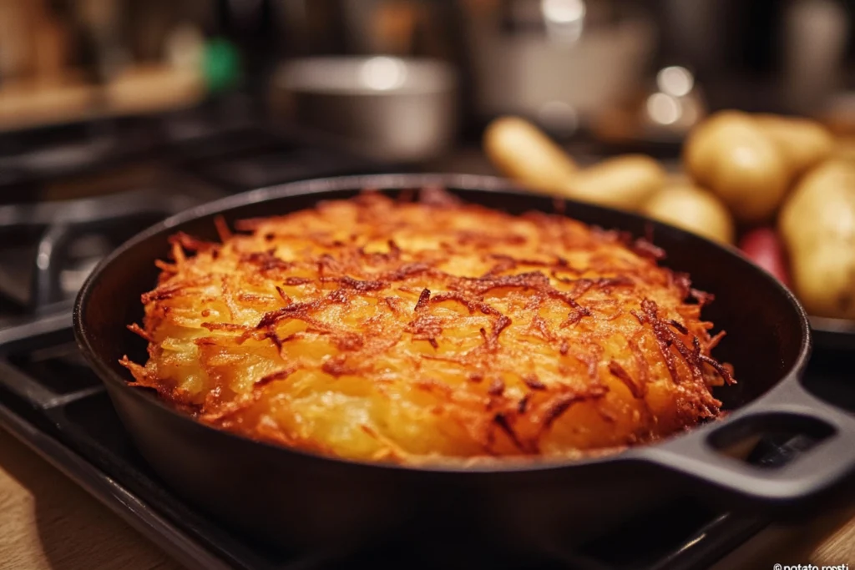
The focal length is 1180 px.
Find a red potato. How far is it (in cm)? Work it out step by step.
Position in the image: (766, 251)
Opposite edges: (750, 230), (789, 283)
Size in pixels = √((789 - 750)² + (283 - 230)²) = 66 px
Real size ≈ 3.1 cm
Depth = focal length × real size / size in pixels = 1180 × 3.1 / 66 = 55.4 cm
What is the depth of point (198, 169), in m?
0.789
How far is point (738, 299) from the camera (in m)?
0.466
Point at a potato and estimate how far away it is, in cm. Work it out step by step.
Position in the image: (738, 165)
Opposite edges: (701, 123), (776, 209)
Size in pixels = √((776 - 701)² + (209 - 123)²) = 114 px
Real size ≈ 5.6 cm
Depth = focal length × real size / size in pixels = 1180 × 5.6 / 114 = 58.0 cm
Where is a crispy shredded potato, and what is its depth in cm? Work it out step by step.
Position in the image: (429, 335)
Opposite edges: (130, 327), (728, 370)
Size in pixels = √((728 - 130)² + (370 - 327)²) = 600 px
Real size ≈ 20.9 cm
Depth = focal length × real size / size in pixels = 1180 × 20.9 / 600 = 41.1 cm
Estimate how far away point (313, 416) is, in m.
0.382
